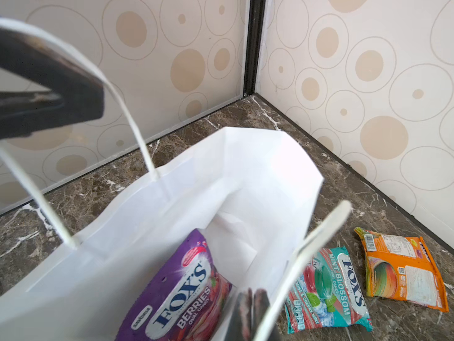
Q1. Should a helper move the purple packet at (177, 295) left or right, as seen here, to put it in line with the gripper? Format: JSON
A1. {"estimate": "right"}

Q2. Out of reach or not: with a 200 millimeters straight-line reach from the fingertips, is the teal packet at (325, 289) out of reach? Format: JSON
A2. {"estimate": true}

Q3. Destination is the purple packet at (177, 295). Moving the teal packet at (325, 289) there: closer to the camera or farther from the camera? Format: JSON
A3. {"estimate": "closer"}

